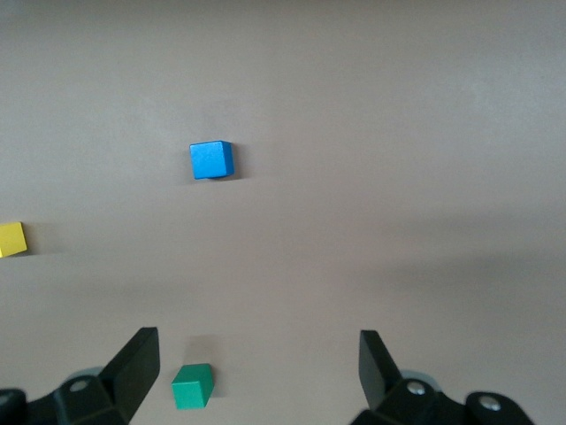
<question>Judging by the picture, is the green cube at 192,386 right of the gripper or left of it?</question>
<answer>Left.</answer>
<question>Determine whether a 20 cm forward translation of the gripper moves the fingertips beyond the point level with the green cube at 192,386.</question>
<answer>No.</answer>
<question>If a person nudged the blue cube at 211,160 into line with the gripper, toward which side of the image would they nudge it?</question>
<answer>Right.</answer>
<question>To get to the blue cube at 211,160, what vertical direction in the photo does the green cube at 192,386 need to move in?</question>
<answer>Up.</answer>
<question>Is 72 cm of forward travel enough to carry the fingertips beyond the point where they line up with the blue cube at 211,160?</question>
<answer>Yes.</answer>
